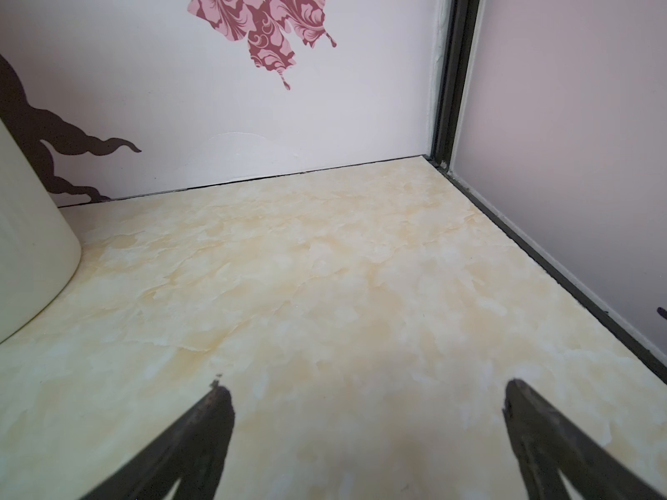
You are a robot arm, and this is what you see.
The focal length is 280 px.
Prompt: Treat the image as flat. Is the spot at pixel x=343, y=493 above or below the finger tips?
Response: Below.

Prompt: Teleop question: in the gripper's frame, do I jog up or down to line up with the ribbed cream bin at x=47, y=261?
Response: Down.

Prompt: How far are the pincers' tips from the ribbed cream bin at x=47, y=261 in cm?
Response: Approximately 33.1 cm.

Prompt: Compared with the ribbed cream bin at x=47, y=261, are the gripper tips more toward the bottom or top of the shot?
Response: Bottom.

